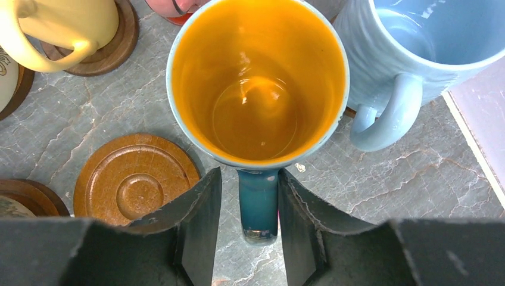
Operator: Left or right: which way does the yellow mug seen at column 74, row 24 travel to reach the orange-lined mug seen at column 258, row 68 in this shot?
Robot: right
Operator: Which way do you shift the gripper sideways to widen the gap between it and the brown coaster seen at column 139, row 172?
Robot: right
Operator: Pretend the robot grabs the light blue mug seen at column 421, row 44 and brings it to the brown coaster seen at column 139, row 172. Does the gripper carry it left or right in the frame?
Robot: left
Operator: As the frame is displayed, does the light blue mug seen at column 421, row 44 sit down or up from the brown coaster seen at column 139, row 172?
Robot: up
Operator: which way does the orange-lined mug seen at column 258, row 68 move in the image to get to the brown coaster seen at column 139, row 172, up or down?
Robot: down
